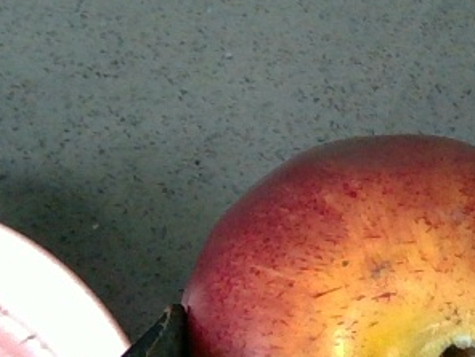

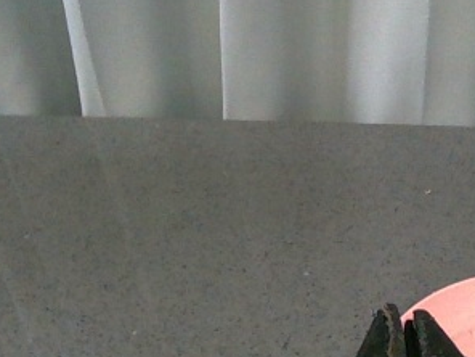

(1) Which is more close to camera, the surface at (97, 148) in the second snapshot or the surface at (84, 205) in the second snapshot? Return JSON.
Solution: {"result": "surface at (84, 205) in the second snapshot"}
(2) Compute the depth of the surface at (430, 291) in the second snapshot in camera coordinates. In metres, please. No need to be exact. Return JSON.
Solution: {"result_m": 0.44}
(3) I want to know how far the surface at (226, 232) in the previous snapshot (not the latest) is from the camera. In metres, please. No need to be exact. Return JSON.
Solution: {"result_m": 0.10}
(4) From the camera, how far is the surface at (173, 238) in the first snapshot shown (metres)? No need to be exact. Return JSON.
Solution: {"result_m": 0.25}
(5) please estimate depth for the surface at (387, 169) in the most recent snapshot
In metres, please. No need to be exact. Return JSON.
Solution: {"result_m": 0.59}
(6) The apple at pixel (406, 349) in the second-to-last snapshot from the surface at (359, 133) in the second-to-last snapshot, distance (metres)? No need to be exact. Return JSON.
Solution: {"result_m": 0.21}
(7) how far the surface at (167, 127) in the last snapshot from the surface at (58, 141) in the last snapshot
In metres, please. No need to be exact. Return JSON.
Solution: {"result_m": 0.11}
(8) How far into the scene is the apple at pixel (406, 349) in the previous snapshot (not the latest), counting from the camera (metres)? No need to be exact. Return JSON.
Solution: {"result_m": 0.08}
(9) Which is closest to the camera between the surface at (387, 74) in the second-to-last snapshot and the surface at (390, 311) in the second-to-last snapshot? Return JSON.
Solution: {"result": "surface at (390, 311) in the second-to-last snapshot"}
